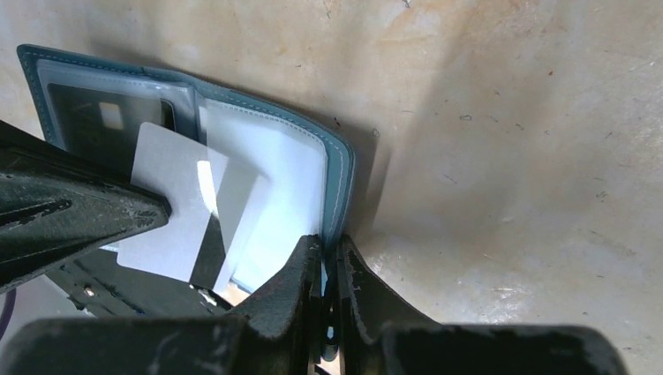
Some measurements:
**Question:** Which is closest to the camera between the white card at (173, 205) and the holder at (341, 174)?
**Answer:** holder

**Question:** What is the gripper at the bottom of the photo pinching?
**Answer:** The edge of the teal holder

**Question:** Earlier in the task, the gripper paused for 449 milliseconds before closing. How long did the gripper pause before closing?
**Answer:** It paused for 449 milliseconds.

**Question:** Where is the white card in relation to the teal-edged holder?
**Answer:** The white card is on top of the open holder.

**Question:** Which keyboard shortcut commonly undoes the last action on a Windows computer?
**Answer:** Ctrl+Z

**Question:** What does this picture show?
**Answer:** Black gripper fingers are handling a teal-edged holder with clear pockets and a white card over a speckled beige surface.

